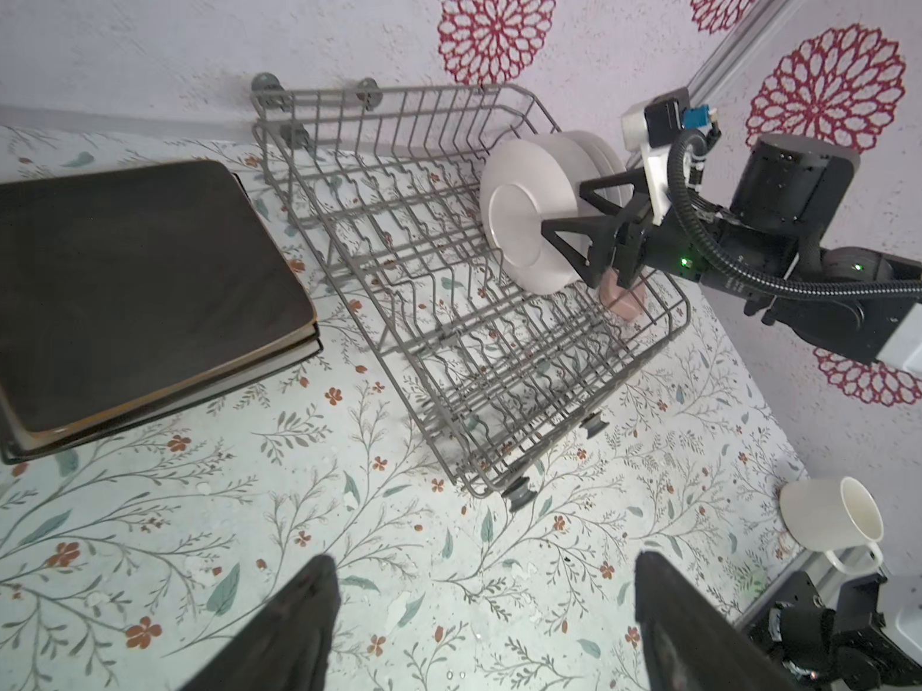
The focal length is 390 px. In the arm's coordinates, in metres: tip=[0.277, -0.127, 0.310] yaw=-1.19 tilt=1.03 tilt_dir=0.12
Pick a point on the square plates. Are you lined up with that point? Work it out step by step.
Square plates: at (119, 287)
Where the gripper would land if lowered straight down: (346, 589)
Error right in the image ≈ -0.212 m
Error up in the image ≈ 0.198 m
Image right, in the arm's axes = (cos(yaw), sin(yaw)) = (cos(-1.19), sin(-1.19)) = (0.372, -0.928)
Image up, in the arm's axes = (-sin(yaw), cos(yaw)) = (0.928, 0.372)
Move = error right · image right + error up · image up = -0.212 · (0.372, -0.928) + 0.198 · (0.928, 0.372) = (0.105, 0.270) m
New position = tip + move = (0.277, -0.127) + (0.105, 0.270) = (0.382, 0.143) m
Length of the move = √(0.105² + 0.270²) = 0.290 m
Lined up (within 0.02 m)? 0.290 ≥ 0.02, so no
